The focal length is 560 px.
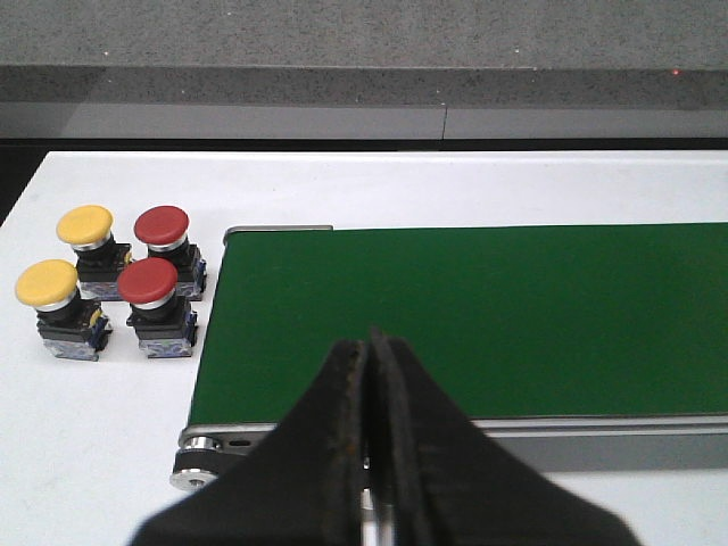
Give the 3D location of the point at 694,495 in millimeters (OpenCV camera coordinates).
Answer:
(201, 151, 343)

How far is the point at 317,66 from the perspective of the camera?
0.516 metres

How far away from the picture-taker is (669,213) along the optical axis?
0.516m

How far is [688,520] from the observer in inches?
13.08

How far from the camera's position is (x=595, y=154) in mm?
578

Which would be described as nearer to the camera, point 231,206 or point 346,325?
point 346,325

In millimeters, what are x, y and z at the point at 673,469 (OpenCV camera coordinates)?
(195, 139, 354)

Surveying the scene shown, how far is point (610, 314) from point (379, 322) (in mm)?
146

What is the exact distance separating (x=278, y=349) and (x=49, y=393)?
0.179m

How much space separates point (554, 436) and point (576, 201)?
0.277m

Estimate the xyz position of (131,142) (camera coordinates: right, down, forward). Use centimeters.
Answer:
(-24.5, -11.0, 58.9)

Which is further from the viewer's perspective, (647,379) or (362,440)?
(647,379)

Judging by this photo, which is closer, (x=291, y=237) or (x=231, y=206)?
(x=291, y=237)

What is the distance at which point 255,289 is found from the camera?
0.369 m

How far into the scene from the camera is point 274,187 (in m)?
0.545

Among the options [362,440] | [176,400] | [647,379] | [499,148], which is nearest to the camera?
[362,440]

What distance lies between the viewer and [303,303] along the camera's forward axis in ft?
1.187

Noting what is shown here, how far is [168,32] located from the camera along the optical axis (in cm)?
55.9

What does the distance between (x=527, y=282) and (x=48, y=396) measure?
0.337 metres

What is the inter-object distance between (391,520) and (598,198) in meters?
0.501

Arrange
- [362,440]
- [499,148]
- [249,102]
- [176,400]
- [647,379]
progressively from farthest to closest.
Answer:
[499,148] → [249,102] → [176,400] → [647,379] → [362,440]

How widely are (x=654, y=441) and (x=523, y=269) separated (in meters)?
0.127

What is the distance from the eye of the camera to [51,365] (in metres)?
0.406
